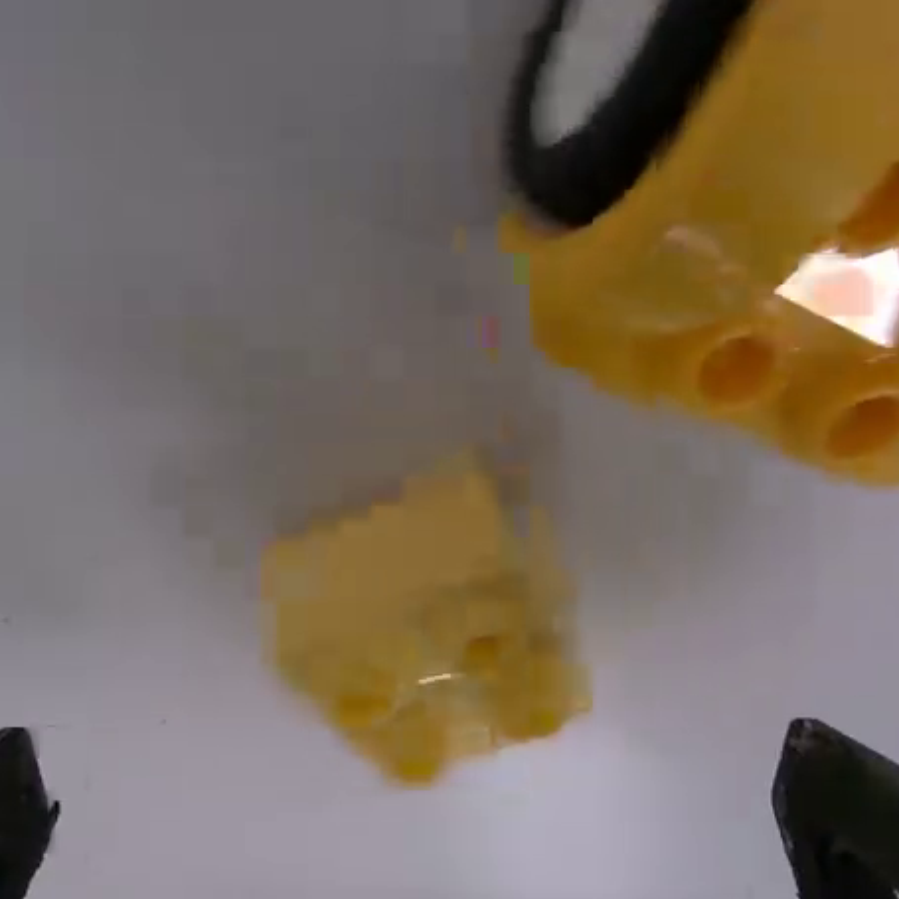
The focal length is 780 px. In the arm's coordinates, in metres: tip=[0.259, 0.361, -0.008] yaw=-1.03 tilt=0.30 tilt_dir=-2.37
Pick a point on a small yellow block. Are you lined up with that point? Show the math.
Small yellow block: pixel (413, 621)
Going straight down, the gripper lands at: (407, 718)
Offset right in the image ≈ 0.001 m
Offset up in the image ≈ 0.013 m
Image right, in the arm's axes = (cos(yaw), sin(yaw)) = (cos(-1.03), sin(-1.03)) = (0.515, -0.857)
Image up, in the arm's axes = (-sin(yaw), cos(yaw)) = (0.857, 0.515)
Move = offset right * image right + offset up * image up = 0.001 * (0.515, -0.857) + 0.013 * (0.857, 0.515) = (0.012, 0.006) m
New position = tip + move = (0.259, 0.361) + (0.012, 0.006) = (0.271, 0.367) m
Distance to move = sqrt(0.012^2 + 0.006^2) = 0.013 m
Lined up (within 0.02 m)? 0.013 < 0.02, so yes
